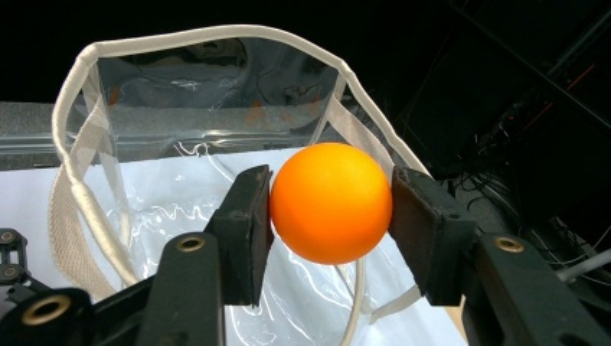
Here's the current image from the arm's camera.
closest to lens, the surface at x=143, y=170 or the surface at x=451, y=146 - The surface at x=143, y=170.
the surface at x=16, y=192 distance from viewpoint - 33 cm.
depth reading for the surface at x=362, y=147 - 30 cm.
viewer distance to the surface at x=443, y=94 - 139 cm.
camera depth of the surface at x=496, y=189 - 175 cm.
3D distance between the surface at x=16, y=192 and the surface at x=443, y=94 - 145 cm.
